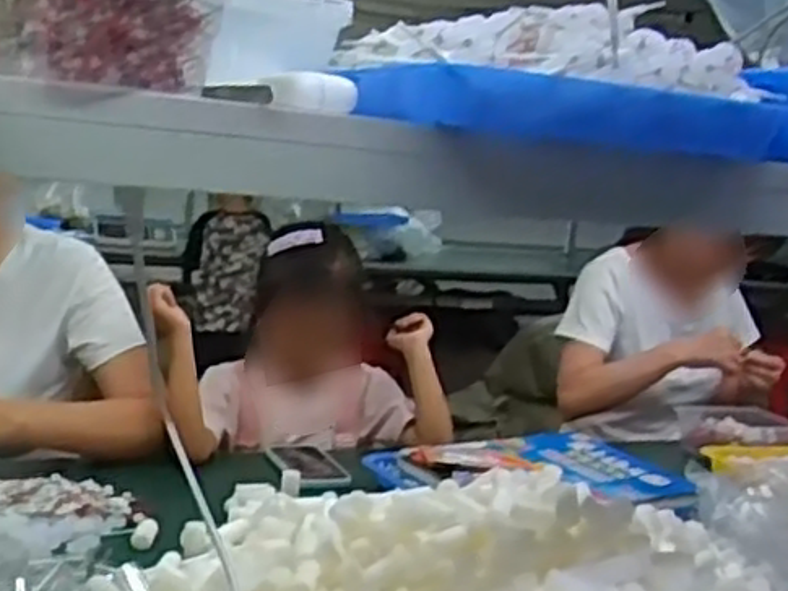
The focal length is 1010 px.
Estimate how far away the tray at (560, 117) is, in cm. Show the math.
Endpoints: (338, 73), (779, 126)
Physical size ~ 27.2 cm
Apparent size = sqrt((779 - 338)**2 + (126 - 73)**2) = 444 px
Depth = focal length * physical size / apparent size = 1010 * 27.2 / 444 = 61.9 cm
